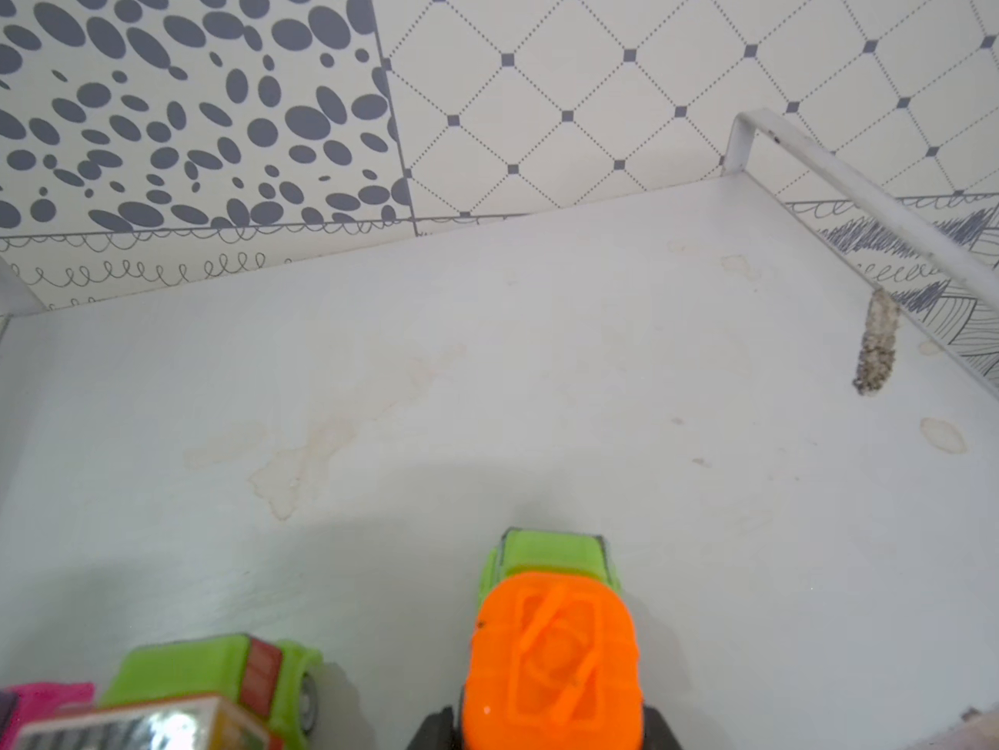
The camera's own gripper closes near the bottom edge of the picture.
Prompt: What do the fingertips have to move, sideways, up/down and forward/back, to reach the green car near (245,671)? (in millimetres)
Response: Left 47 millimeters, up 21 millimeters and back 3 millimeters

